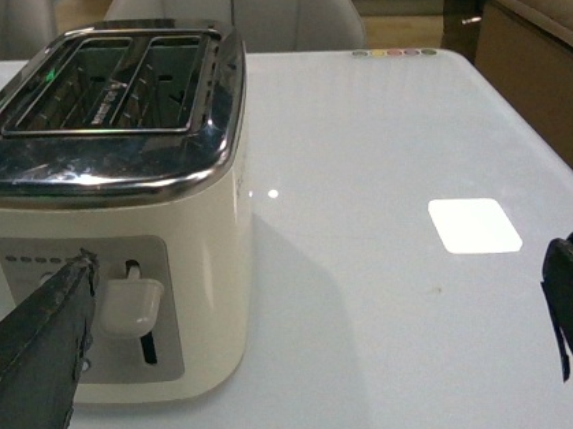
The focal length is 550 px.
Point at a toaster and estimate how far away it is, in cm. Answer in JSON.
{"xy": [108, 198], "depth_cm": 24.7}
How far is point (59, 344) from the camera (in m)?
0.08
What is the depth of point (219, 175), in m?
0.27
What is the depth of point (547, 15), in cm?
136.4
